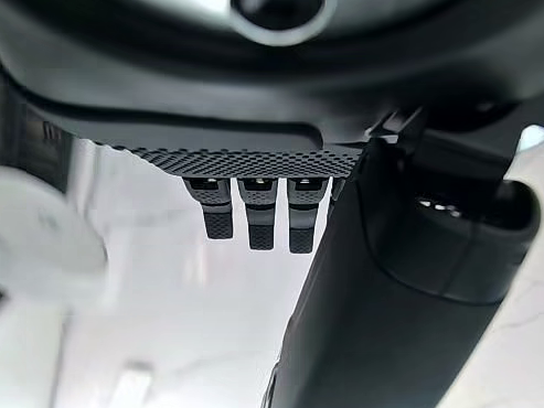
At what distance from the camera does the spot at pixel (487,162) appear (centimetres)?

5.9

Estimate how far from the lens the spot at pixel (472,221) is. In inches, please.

2.3

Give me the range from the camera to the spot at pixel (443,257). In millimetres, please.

60

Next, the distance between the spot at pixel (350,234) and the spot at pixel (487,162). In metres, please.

0.028

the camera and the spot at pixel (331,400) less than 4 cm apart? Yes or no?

No.

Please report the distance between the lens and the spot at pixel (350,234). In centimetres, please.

7.1

